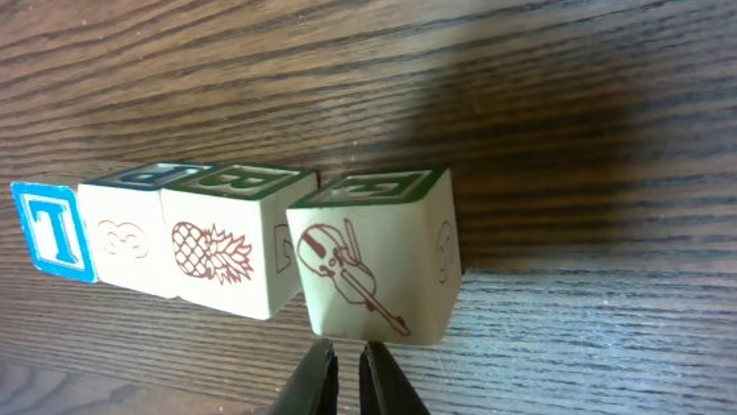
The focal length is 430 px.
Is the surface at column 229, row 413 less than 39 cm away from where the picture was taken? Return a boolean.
true
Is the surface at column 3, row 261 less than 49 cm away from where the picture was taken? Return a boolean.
true
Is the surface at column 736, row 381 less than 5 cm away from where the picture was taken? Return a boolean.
false
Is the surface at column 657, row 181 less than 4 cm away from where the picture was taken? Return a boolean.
false
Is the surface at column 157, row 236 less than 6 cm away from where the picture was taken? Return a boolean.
false
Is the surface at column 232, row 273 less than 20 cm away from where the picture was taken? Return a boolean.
true
